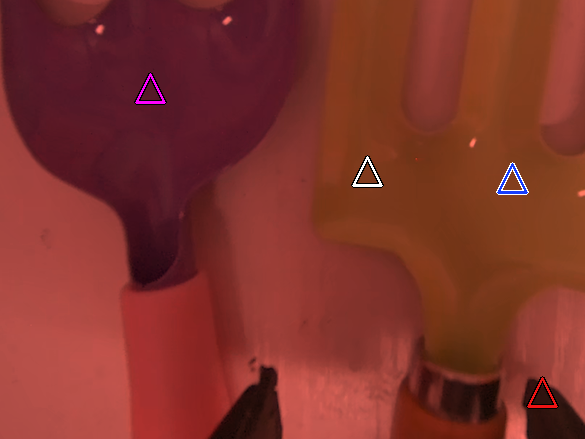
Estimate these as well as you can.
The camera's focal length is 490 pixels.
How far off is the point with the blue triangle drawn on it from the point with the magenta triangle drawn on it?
Straight line: 3.0 inches.
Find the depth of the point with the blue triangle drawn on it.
3.4 inches or so.
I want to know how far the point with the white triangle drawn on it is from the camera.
The point with the white triangle drawn on it sits about 3.8 inches away.
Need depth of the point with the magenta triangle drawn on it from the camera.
Roughly 4.3 inches.
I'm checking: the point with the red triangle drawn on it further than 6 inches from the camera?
Nope.
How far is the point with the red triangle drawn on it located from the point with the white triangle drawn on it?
Looks like 2.0 inches.
